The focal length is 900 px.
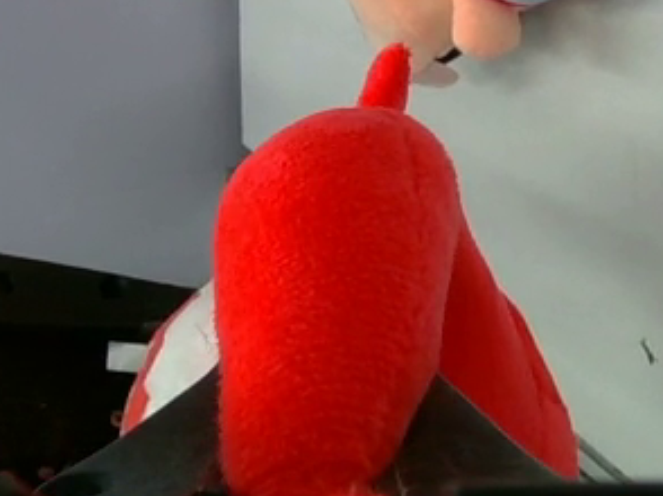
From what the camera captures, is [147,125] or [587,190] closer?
[587,190]

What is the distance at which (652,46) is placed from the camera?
0.370 m

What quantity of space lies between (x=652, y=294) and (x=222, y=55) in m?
0.600

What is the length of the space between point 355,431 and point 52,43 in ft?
2.664

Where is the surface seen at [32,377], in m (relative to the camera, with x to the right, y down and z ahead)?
(-0.093, 0.040, 0.283)

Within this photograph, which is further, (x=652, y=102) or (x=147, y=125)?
(x=147, y=125)

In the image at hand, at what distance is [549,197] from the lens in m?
0.454

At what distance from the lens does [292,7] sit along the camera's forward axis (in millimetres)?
733

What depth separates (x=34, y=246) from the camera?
0.900 meters

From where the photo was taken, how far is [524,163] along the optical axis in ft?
1.541

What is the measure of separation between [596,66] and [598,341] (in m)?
0.134

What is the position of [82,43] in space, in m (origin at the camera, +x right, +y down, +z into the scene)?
(-0.234, -0.192, 0.837)

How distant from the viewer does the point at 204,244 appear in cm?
97.7

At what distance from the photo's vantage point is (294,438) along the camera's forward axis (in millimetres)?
82

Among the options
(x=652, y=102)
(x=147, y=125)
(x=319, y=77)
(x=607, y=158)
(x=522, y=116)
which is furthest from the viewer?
(x=147, y=125)

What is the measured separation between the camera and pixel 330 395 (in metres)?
0.085

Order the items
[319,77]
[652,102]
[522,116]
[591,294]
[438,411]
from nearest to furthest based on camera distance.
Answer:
1. [438,411]
2. [652,102]
3. [591,294]
4. [522,116]
5. [319,77]

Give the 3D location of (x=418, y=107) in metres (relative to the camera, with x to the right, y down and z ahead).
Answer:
(0.056, -0.090, 0.564)

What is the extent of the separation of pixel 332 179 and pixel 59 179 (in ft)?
2.714

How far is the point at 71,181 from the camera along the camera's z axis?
888mm

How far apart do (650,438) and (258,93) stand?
1.751ft

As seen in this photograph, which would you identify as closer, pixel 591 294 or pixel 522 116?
pixel 591 294

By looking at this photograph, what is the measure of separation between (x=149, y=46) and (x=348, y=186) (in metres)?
0.804
